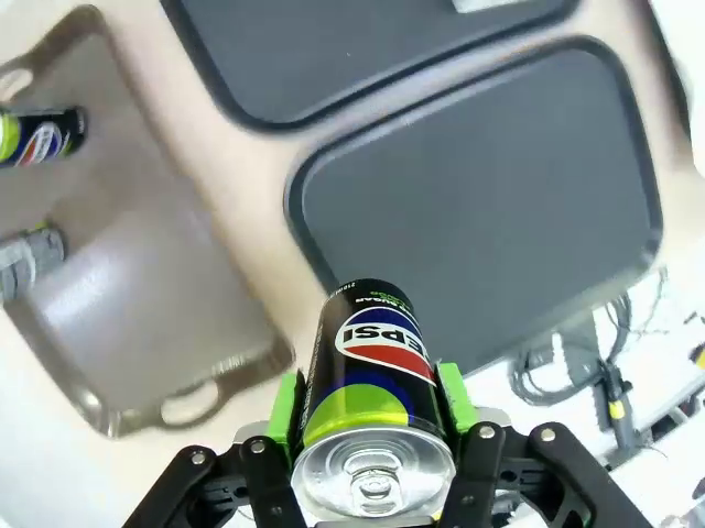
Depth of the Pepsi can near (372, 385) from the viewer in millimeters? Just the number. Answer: 110
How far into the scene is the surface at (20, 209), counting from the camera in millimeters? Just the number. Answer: 304
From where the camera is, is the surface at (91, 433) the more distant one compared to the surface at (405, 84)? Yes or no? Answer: yes
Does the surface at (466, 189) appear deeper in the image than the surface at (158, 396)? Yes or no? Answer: no
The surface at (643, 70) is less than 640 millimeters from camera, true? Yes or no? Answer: yes
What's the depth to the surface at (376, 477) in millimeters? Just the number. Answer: 98
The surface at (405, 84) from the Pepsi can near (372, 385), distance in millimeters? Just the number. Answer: 255
